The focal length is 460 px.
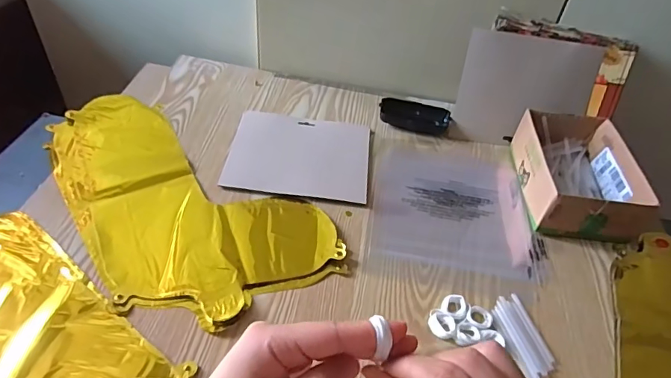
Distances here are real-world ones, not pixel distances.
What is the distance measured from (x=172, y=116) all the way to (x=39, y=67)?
2.011 ft

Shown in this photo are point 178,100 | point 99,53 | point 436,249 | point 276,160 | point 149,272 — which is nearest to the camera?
point 149,272

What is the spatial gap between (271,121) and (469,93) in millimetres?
308

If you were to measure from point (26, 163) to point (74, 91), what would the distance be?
0.434 metres

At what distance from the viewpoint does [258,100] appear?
75.0 cm

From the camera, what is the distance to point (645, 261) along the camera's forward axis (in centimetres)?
56.8

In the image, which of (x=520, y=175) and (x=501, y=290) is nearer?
(x=501, y=290)

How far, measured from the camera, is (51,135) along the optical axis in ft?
2.156

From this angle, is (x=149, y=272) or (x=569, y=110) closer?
(x=149, y=272)

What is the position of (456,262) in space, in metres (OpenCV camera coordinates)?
(0.145, 0.088, 0.549)

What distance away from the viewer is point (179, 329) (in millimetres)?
450

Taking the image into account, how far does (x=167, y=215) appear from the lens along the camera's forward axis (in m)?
0.554

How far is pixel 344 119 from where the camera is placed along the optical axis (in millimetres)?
736

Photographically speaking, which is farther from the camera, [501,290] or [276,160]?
[276,160]

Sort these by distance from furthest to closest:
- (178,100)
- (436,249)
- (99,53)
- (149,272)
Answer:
1. (99,53)
2. (178,100)
3. (436,249)
4. (149,272)

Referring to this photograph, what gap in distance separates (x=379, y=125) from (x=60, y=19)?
68.7 centimetres

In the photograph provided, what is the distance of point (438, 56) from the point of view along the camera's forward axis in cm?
75.1

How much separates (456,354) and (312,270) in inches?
11.72

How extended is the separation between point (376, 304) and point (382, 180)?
0.654ft

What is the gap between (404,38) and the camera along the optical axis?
743 millimetres

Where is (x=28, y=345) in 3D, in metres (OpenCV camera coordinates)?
(-0.284, 0.145, 0.425)

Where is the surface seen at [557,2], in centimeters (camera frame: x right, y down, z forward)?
(32.9, -27.7, 67.9)

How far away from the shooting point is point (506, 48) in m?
0.672
